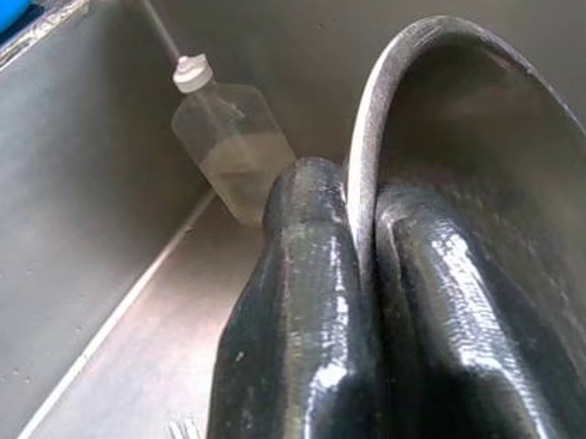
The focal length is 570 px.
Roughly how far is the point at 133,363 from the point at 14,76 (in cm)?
23.1

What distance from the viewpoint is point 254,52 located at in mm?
454

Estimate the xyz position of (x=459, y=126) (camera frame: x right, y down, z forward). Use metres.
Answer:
(0.051, -0.029, 0.172)

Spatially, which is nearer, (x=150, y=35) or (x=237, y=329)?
(x=237, y=329)

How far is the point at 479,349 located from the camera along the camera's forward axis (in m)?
0.059

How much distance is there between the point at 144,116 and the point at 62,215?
10.8cm

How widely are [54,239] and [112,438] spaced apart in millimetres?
154

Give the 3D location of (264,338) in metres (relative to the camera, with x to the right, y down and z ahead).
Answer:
(-0.003, 0.012, 0.060)

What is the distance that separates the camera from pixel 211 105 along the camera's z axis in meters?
0.425

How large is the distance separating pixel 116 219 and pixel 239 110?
0.146m

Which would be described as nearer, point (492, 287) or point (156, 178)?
point (492, 287)

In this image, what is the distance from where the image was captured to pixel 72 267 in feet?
1.499

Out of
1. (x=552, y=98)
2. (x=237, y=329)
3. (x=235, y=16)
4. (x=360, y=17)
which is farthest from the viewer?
(x=235, y=16)

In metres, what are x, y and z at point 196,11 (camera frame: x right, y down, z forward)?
(-0.077, -0.168, 0.452)

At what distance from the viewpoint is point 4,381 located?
429 millimetres

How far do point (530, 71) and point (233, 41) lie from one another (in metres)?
0.319

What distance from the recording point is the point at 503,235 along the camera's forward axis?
0.597ft

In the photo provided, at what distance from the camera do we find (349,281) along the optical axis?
64 mm

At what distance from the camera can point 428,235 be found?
72mm

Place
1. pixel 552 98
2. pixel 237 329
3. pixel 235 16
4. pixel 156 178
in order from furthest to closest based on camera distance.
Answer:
pixel 156 178, pixel 235 16, pixel 552 98, pixel 237 329

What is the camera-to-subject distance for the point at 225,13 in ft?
1.435

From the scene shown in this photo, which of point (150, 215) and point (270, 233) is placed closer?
point (270, 233)

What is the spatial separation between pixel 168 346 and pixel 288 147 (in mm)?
184
